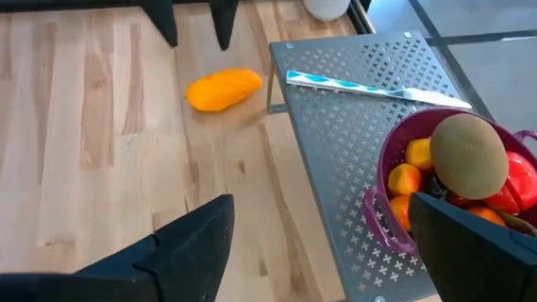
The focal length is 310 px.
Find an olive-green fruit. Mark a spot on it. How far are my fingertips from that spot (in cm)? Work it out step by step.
Where the fingertips would meet: pixel (329, 210), depth ≈ 10.9 cm
Olive-green fruit: pixel (470, 156), depth ≈ 22.1 cm
Forward = object depth - fingertip depth = 22.1 - 10.9 = 11.2 cm
Right of the fingertips ≈ 11.3 cm
Down from the fingertips ≈ -2.0 cm
Total distance = √(forward² + right² + down²) = √(11.2² + 11.3² + (-2.0)²) = 16.0 cm
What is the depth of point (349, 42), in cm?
40.1
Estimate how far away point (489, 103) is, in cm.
175.9
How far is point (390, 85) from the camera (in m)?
0.376
